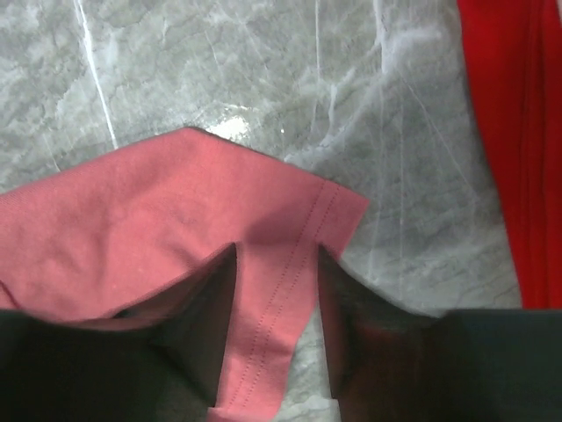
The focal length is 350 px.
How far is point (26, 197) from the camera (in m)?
0.147
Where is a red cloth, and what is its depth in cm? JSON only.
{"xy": [509, 133], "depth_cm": 12.5}
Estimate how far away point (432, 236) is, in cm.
15.2
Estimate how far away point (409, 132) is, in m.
0.139
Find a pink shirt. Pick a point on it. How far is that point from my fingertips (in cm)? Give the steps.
Where the fingertips would meet: pixel (275, 252), depth ≈ 14.9 cm
Pink shirt: pixel (133, 229), depth ≈ 16.3 cm
Ahead = object depth - fingertip depth = 16.3 - 14.9 = 1.4 cm
Right of the fingertips ≈ -6.8 cm
Down from the fingertips ≈ -0.9 cm
Straight-line distance = sqrt(ahead^2 + right^2 + down^2) = sqrt(1.4^2 + (-6.8)^2 + (-0.9)^2) = 7.0 cm
